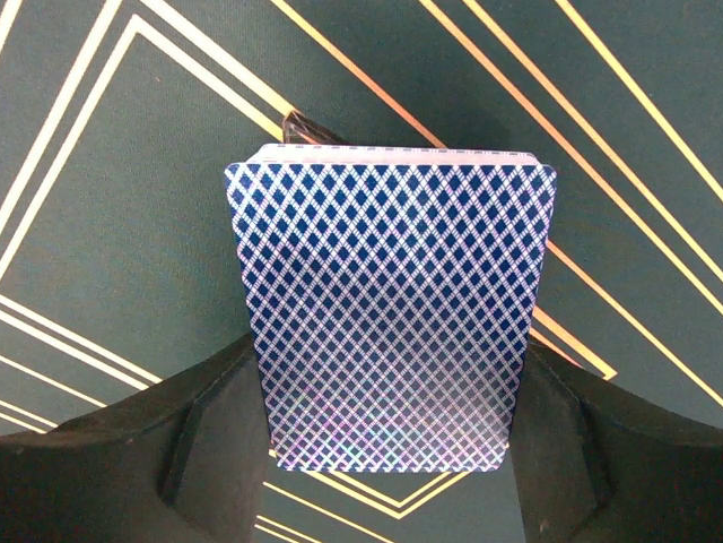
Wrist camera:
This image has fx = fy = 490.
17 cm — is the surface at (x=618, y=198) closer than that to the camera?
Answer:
yes
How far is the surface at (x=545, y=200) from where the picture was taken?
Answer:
9.2 cm.
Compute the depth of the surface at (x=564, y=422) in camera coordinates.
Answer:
That's 8.5 cm.
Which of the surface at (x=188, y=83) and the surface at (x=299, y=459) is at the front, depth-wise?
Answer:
That would be the surface at (x=188, y=83).
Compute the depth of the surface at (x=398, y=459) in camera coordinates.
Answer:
13.2 cm, roughly.
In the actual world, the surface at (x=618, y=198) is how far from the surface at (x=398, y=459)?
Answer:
About 9.0 cm.
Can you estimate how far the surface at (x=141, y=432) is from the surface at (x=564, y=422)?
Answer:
I'd say 6.8 cm.
